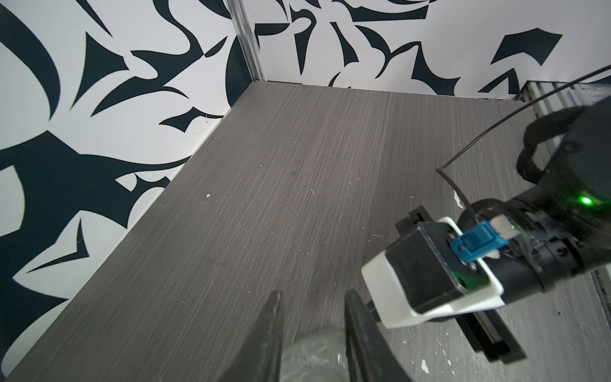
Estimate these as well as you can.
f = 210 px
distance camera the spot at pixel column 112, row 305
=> About 330 mm
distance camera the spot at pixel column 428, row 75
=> About 534 mm
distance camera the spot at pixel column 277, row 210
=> About 384 mm
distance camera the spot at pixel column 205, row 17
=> About 489 mm
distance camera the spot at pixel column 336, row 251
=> About 328 mm
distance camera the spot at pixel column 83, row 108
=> About 328 mm
